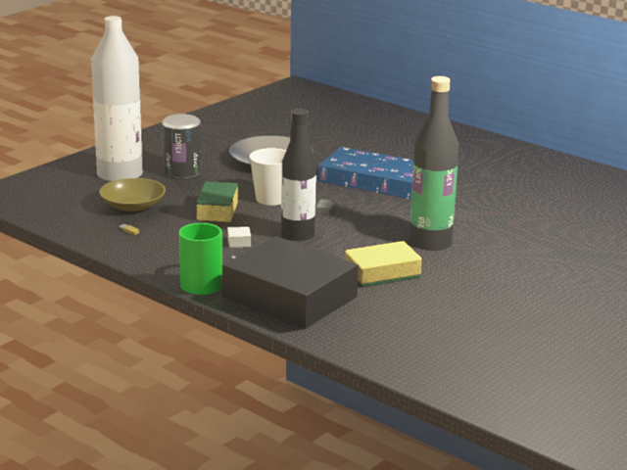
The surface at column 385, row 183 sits 2.6 meters from the camera.
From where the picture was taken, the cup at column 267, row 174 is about 2.5 meters away.
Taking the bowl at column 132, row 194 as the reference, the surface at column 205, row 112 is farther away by 0.4 meters.
